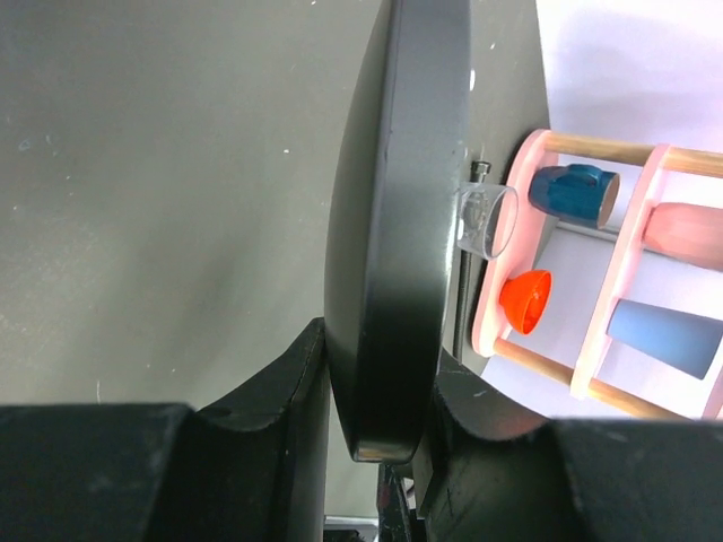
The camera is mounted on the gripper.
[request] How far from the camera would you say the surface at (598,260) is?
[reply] 37.6 inches
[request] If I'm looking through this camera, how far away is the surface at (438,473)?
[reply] 2.9 inches
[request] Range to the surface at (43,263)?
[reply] 9.3 inches
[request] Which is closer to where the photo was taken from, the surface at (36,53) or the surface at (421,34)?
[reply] The surface at (421,34)
